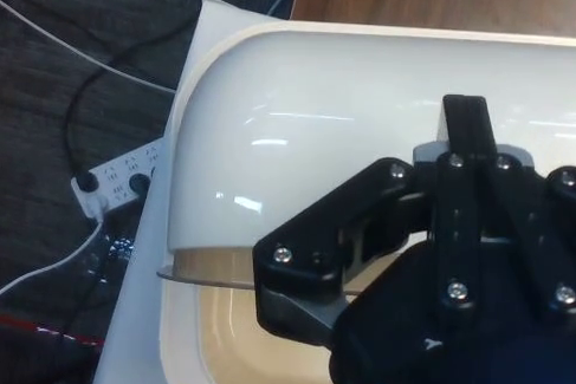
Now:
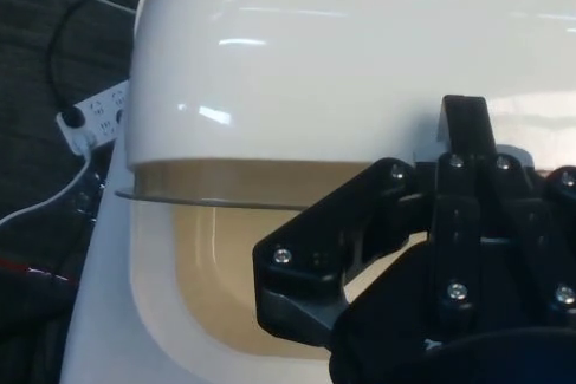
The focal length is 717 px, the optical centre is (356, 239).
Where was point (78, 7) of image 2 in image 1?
[95, 78]
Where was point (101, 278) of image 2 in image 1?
[123, 344]
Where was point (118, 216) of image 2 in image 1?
[146, 288]
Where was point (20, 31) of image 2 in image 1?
[39, 100]
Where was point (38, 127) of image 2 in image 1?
[52, 190]
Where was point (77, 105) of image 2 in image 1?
[92, 171]
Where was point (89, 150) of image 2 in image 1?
[101, 213]
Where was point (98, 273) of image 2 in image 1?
[121, 339]
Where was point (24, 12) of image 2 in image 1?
[43, 82]
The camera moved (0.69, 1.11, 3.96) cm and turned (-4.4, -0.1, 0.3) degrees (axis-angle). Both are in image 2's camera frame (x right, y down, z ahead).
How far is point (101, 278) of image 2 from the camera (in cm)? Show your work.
Match in image 1: (123, 344)
Lens distortion: small
Corrected for the turn = (123, 344) rotated by (4.4, 0.1, -0.3) degrees = (127, 289)
Parallax in x = 127 - 101 = 26 px
Pixels from centre = 127 - 356 = -229 px
Depth = (focal length * move right - pixels from centre * move ahead) / parallax = (717 * 0.69 - (-229) * 3.96) / 26 = (494.73 - (-906.84)) / 26 = 1401.57 / 26 = 53.9 cm
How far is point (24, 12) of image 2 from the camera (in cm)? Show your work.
Match in image 1: (43, 82)
Lens distortion: small
Corrected for the turn = (43, 82) rotated by (4.4, 0.1, -0.3) degrees = (37, 25)
Parallax in x = 37 - 24 = 13 px
Pixels from centre = 37 - 356 = -319 px
Depth = (focal length * move right - pixels from centre * move ahead) / parallax = (717 * 0.69 - (-319) * 3.96) / 13 = (494.73 - (-1263.24)) / 13 = 1757.97 / 13 = 135.2 cm
